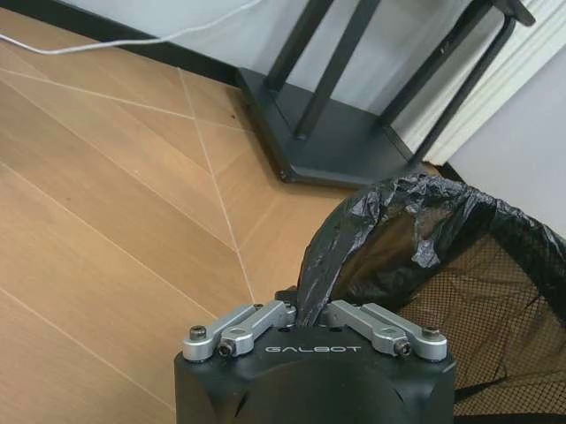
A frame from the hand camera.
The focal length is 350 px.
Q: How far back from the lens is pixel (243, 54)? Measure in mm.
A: 1024 mm
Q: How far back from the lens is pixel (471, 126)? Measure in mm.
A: 1463 mm
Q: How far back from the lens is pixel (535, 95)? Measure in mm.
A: 1356 mm
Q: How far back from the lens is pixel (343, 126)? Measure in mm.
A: 1120 mm
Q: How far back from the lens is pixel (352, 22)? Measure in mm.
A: 750 mm
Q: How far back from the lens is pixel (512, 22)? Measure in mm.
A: 972 mm
